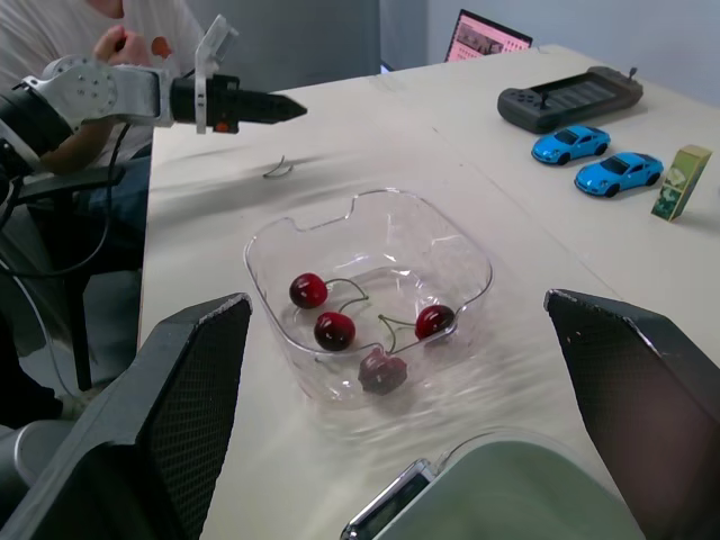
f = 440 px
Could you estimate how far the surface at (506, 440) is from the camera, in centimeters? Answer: 18.7
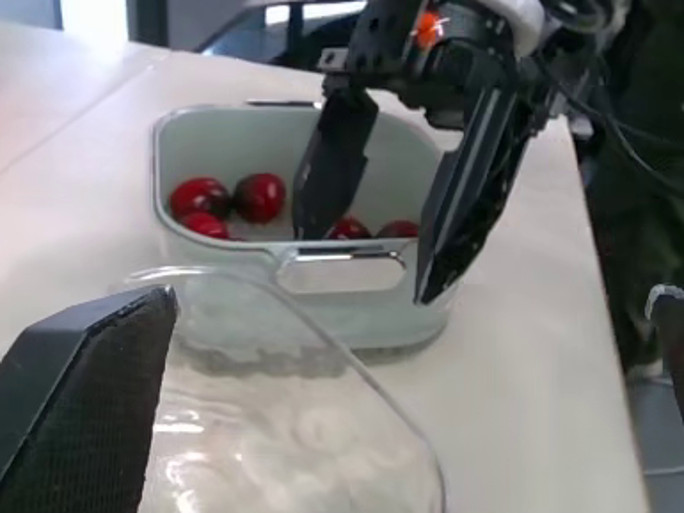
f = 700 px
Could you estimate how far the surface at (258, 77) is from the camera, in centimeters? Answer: 66.7
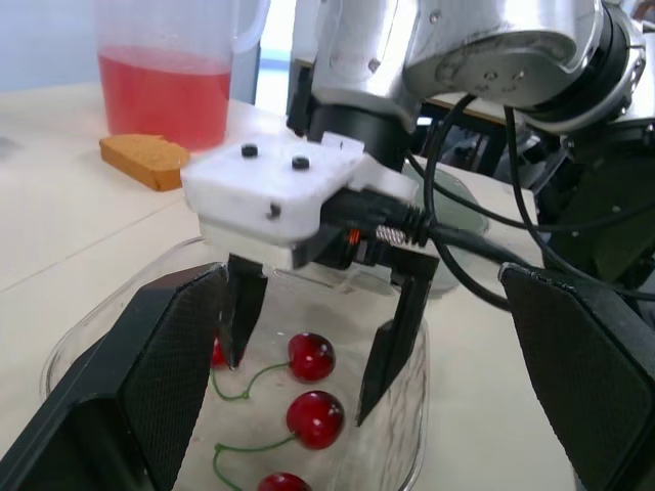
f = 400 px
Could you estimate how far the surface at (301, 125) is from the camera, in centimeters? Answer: 19.9
